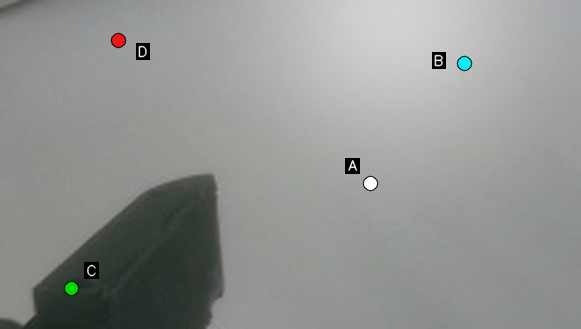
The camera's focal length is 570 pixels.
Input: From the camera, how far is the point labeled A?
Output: Close to 23.5 cm.
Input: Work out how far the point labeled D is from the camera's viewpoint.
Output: The depth is 31.7 cm.
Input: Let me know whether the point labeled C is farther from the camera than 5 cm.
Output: yes
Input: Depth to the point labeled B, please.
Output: Somewhere near 27.2 cm.
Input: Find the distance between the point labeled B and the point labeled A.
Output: I get 8.7 cm.
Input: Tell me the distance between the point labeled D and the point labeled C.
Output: Best guess: 26.7 cm.
